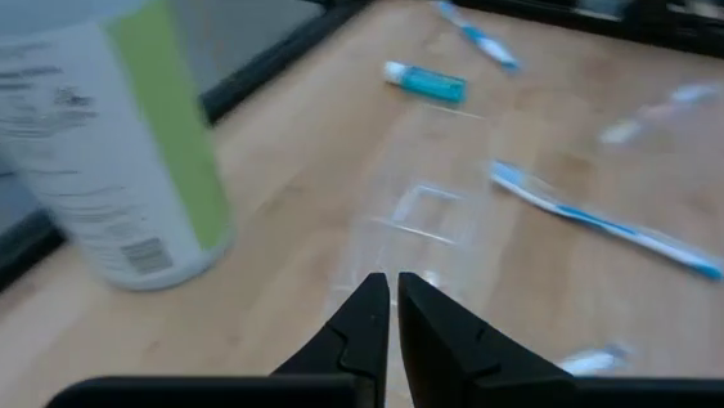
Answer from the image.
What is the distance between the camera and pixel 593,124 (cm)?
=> About 43 centimeters.
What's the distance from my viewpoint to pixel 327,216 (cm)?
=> About 34 centimeters.
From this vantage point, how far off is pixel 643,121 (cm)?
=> About 43 centimeters.
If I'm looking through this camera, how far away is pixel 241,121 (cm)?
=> About 43 centimeters.
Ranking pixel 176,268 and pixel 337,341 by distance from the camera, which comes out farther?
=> Pixel 176,268.
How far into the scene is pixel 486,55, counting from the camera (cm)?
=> About 53 centimeters.
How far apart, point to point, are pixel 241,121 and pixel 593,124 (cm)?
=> About 36 centimeters.
